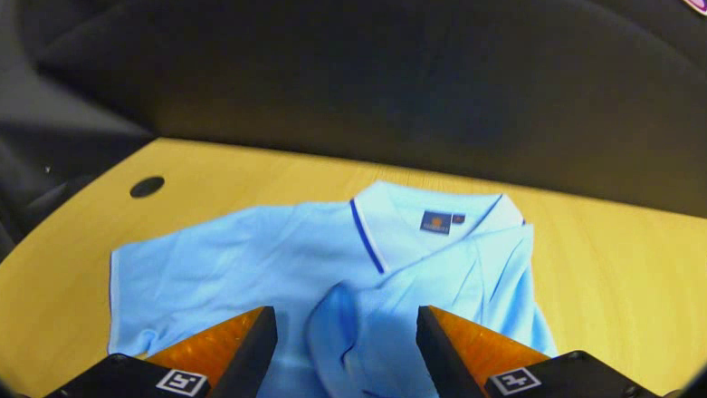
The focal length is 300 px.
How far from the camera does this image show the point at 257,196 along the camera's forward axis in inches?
11.99

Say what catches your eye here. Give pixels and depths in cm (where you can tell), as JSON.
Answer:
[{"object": "light blue polo shirt", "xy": [271, 287], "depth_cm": 21.1}, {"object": "yellow wooden table", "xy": [624, 278]}]

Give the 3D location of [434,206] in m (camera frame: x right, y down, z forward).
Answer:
(0.081, 0.009, 0.285)

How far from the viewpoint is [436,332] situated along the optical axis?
11.9 centimetres

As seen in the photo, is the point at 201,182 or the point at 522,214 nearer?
the point at 522,214

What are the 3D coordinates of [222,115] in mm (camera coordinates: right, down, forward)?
(-168, -120, 330)

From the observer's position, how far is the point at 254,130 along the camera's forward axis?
0.345 meters

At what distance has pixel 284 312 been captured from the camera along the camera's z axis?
0.194 m

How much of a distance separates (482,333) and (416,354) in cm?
6.9

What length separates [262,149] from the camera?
1.244ft

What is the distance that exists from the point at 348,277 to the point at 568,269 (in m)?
0.202

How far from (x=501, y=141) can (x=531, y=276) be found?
16.1 centimetres

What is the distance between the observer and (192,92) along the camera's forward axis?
0.301 m

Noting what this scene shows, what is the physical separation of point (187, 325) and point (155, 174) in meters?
0.279

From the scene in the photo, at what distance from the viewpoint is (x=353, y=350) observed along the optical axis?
170mm

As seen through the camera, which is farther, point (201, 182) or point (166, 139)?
point (166, 139)

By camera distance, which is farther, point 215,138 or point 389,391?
point 215,138

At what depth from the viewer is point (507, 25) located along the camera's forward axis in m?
0.175
